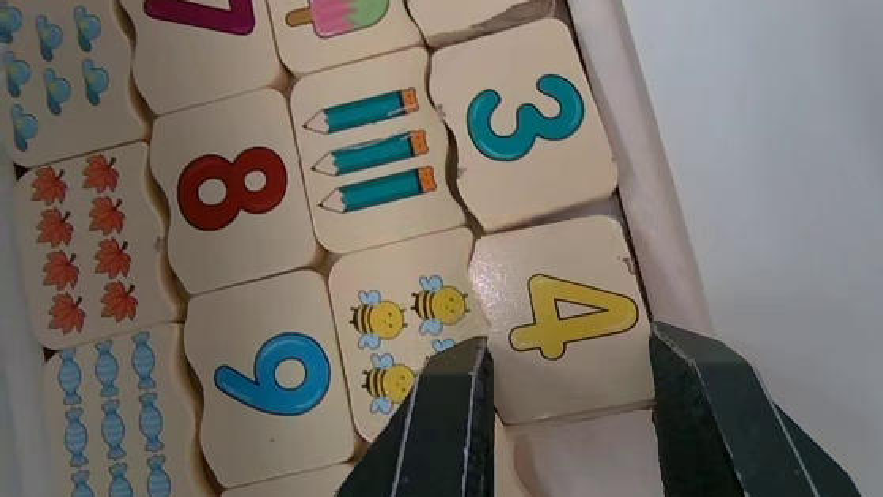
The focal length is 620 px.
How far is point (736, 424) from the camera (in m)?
0.069
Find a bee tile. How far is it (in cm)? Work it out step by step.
Position in the image: (394, 339)
Opposite edges: (341, 349), (485, 321)
Size in pixels = sqrt((485 - 341)**2 + (349 - 321)**2) = 147 px
True size ~ 2.7 cm
Depth = focal length * true size / size in pixels = 620 * 2.7 / 147 = 11.4 cm
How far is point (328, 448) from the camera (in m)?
0.110
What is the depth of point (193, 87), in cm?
11.7
